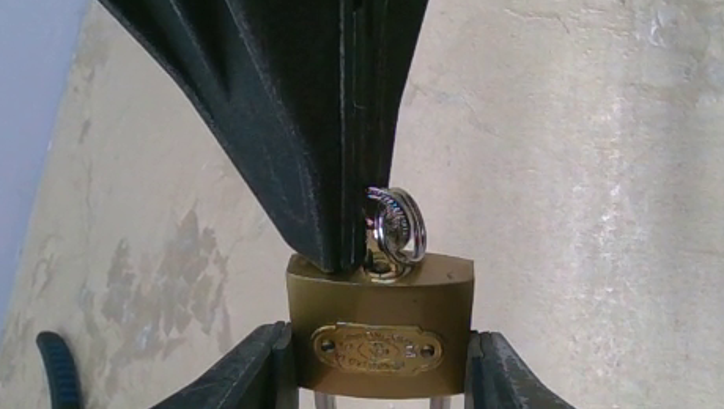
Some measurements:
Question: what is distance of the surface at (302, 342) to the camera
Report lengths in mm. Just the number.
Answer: 137

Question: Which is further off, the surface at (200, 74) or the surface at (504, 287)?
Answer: surface at (504, 287)

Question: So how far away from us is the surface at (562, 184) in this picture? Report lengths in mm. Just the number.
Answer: 277

